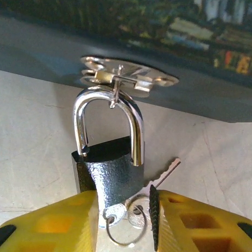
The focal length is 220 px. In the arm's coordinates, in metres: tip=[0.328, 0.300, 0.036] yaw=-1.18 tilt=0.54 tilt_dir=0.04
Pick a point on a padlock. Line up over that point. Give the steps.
Padlock: pixel (111, 173)
Going straight down, the gripper lands at: (124, 201)
Offset right in the picture ~ -0.006 m
Offset up in the picture ~ 0.014 m
Picture right, in the arm's axes = (cos(yaw), sin(yaw)) = (cos(-1.18), sin(-1.18)) = (0.381, -0.925)
Picture up, in the arm's axes = (-sin(yaw), cos(yaw)) = (0.925, 0.381)
Move = offset right * picture right + offset up * picture up = -0.006 * (0.381, -0.925) + 0.014 * (0.925, 0.381) = (0.011, 0.011) m
New position = tip + move = (0.328, 0.300) + (0.011, 0.011) = (0.339, 0.311) m
Length of the move = sqrt(0.011**2 + 0.011**2) = 0.016 m
Lined up before moving (within 0.02 m)? 0.016 < 0.02, so yes
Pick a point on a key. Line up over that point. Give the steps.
Key: pixel (120, 211)
Going straight down, the gripper lands at: (124, 201)
Offset right in the picture ~ 0.001 m
Offset up in the picture ~ -0.010 m
Picture right, in the arm's axes = (cos(yaw), sin(yaw)) = (cos(-1.18), sin(-1.18)) = (0.381, -0.925)
Picture up, in the arm's axes = (-sin(yaw), cos(yaw)) = (0.925, 0.381)
Move = offset right * picture right + offset up * picture up = 0.001 * (0.381, -0.925) + (-0.010) * (0.925, 0.381) = (-0.009, -0.005) m
New position = tip + move = (0.328, 0.300) + (-0.009, -0.005) = (0.319, 0.295) m
Length of the move = sqrt((-0.009)**2 + (-0.005)**2) = 0.010 m
Lined up before moving (within 0.02 m)? 0.010 < 0.02, so yes
